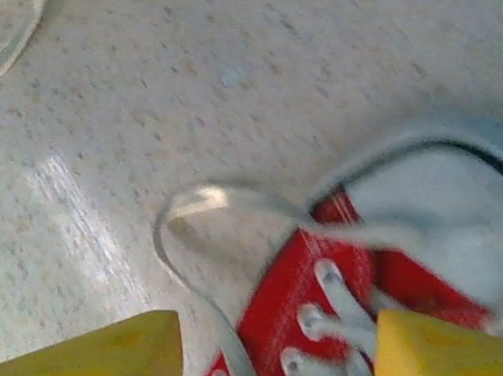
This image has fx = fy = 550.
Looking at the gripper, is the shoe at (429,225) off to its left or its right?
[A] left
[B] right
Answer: B
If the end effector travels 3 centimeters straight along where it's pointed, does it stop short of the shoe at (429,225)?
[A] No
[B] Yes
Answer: B
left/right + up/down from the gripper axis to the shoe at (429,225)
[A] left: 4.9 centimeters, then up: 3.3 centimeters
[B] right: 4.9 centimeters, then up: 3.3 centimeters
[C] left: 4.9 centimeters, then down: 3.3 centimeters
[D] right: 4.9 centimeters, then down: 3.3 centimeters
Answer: D
